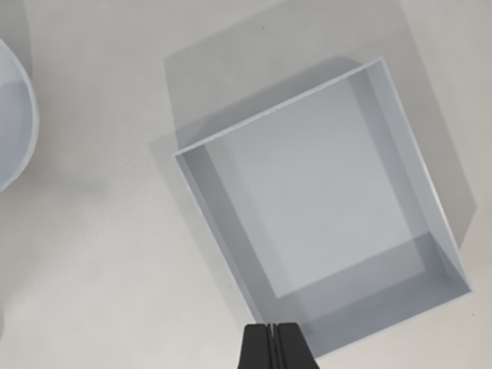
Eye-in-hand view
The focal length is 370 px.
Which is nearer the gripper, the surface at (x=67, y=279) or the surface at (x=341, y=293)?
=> The surface at (x=341, y=293)
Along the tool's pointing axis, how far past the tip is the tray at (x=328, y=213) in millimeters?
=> 177 mm
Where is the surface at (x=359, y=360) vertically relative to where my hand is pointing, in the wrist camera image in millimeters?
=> Down: 134 mm
